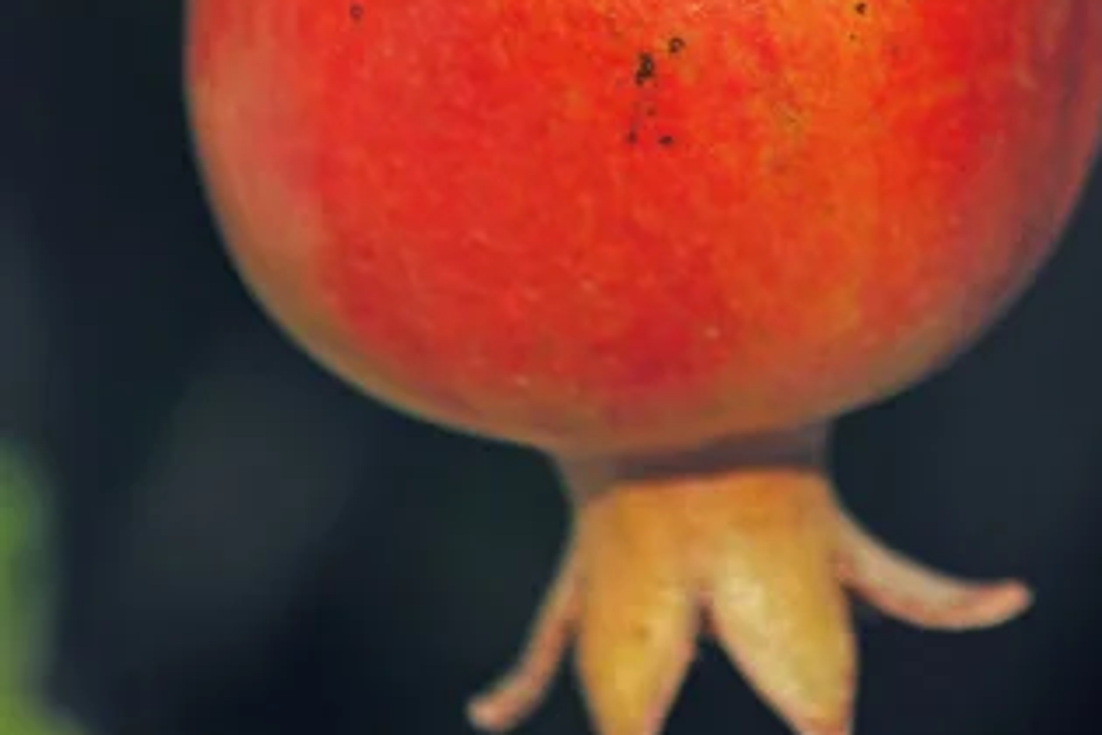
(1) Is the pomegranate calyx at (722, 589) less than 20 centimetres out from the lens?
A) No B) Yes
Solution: A
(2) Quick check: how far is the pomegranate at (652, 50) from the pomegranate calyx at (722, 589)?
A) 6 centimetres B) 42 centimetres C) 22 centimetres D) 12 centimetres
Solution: A
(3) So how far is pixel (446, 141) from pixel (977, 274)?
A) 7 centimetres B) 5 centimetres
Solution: B
